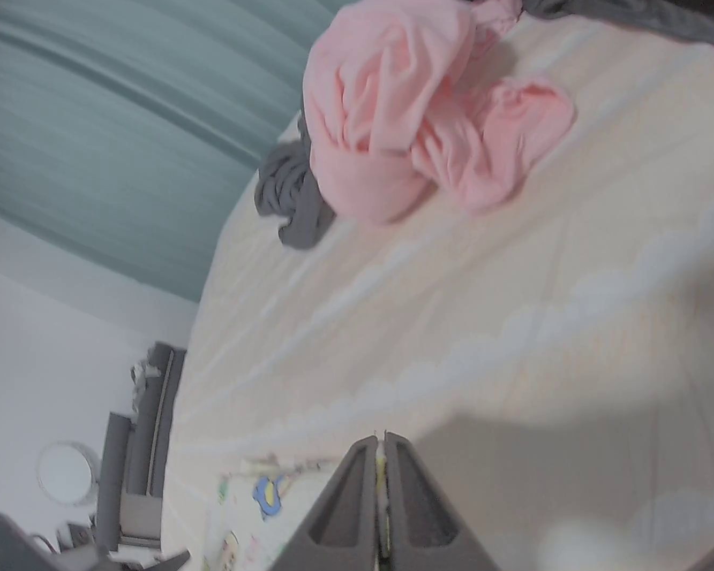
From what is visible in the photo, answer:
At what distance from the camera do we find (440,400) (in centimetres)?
11.2

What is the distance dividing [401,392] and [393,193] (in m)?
0.113

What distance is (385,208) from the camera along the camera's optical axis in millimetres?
172

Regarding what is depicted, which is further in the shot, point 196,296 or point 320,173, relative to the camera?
point 196,296

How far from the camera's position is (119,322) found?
1.817 metres

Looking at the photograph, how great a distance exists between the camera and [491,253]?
11.9 centimetres

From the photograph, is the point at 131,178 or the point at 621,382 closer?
the point at 621,382

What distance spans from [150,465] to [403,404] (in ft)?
7.799

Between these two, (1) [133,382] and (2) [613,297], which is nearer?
(2) [613,297]

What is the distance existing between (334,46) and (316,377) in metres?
0.231

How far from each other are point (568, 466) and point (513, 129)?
14.9cm

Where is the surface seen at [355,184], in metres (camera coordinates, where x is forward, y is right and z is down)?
(0.162, -0.001, -0.061)

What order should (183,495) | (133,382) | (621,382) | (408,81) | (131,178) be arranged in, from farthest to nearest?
(133,382) > (131,178) > (183,495) > (408,81) > (621,382)

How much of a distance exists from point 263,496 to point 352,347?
0.106 m

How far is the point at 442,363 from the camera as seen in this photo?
4.66 inches

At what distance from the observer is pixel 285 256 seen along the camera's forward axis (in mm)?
354

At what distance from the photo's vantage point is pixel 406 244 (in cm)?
17.0

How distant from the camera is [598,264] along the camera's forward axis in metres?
0.080

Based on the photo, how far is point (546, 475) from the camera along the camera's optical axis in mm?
68

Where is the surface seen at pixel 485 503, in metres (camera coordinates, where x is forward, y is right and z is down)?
(0.079, 0.046, 0.081)

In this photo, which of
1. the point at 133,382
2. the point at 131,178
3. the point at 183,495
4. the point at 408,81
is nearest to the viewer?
the point at 408,81

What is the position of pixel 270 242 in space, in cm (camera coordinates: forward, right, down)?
(44.2, -14.2, -7.1)

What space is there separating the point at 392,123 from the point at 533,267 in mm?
97
